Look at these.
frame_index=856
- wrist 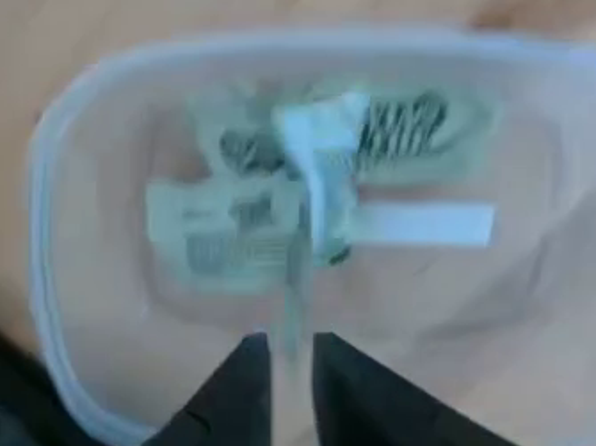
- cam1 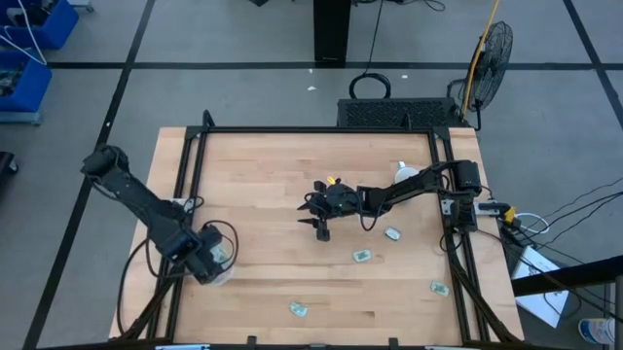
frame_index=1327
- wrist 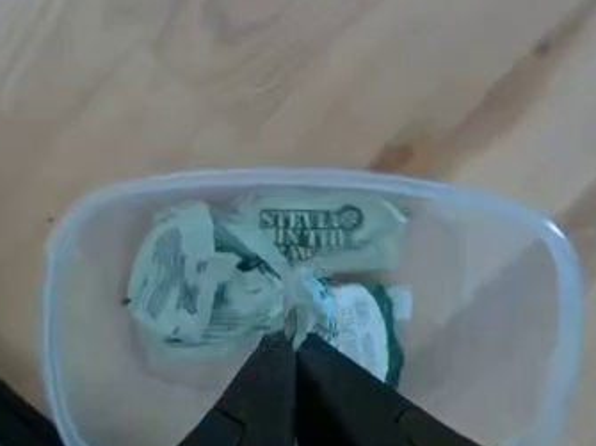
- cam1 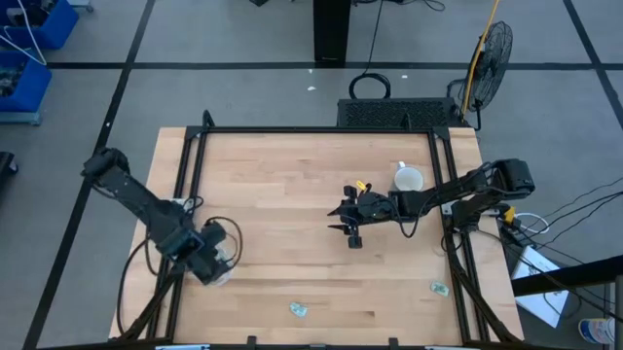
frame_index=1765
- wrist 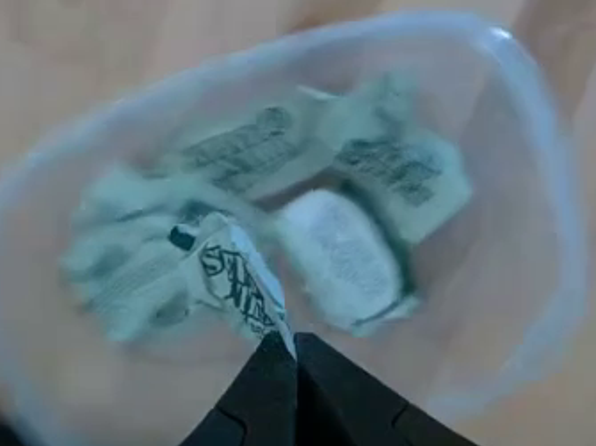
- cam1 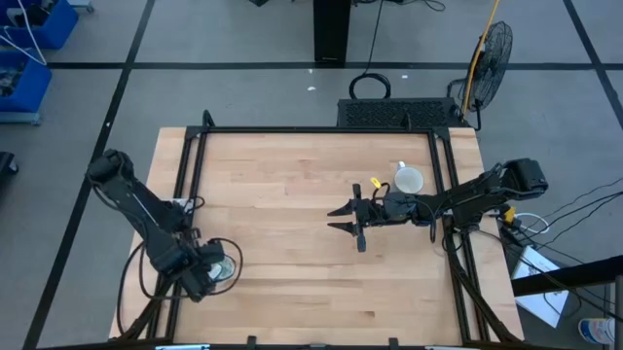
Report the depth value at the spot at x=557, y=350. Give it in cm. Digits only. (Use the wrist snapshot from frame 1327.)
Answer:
21.7
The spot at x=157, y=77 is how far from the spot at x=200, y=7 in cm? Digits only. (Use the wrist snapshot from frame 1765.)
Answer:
2.4
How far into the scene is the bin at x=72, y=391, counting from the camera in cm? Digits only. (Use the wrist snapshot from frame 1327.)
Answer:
20.5
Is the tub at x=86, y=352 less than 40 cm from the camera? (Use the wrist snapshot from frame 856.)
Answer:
Yes.
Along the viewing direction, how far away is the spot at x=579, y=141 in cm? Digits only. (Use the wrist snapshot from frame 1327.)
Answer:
20.2
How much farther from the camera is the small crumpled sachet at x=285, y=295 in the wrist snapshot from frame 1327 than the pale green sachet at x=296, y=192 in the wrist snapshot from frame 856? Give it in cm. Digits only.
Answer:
4.5
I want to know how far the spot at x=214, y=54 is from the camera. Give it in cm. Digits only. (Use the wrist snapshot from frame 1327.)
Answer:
18.6
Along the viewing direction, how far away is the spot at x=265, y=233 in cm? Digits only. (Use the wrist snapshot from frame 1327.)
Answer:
18.9
